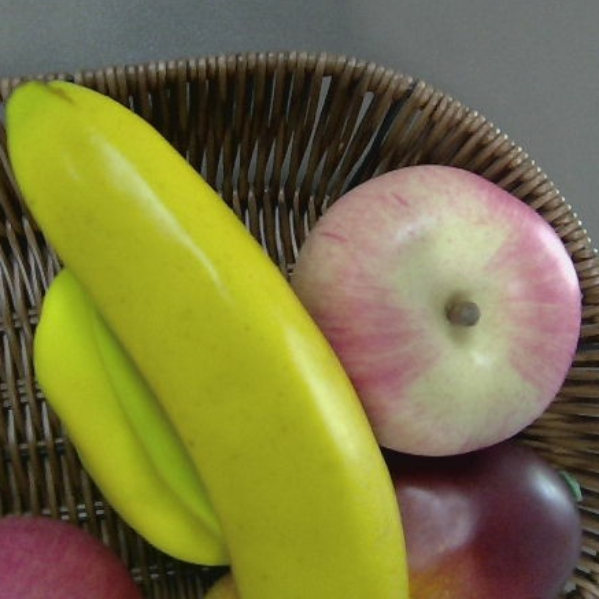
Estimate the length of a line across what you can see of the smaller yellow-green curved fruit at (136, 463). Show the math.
Real size ≈ 8.2 cm
Opposite edges: (45, 310), (197, 564)
Size in pixels = √((197 - 45)² + (564 - 310)²) = 296 px
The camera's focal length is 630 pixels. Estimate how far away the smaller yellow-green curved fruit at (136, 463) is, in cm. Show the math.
Depth = focal length × real size / size in pixels = 630 × 8.2 / 296 = 17.5 cm
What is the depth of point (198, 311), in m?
0.137
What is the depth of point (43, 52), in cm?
23.2
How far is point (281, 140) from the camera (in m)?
0.222
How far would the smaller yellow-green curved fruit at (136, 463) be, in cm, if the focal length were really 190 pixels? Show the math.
Depth = focal length × real size / size in pixels = 190 × 8.2 / 296 = 5.3 cm
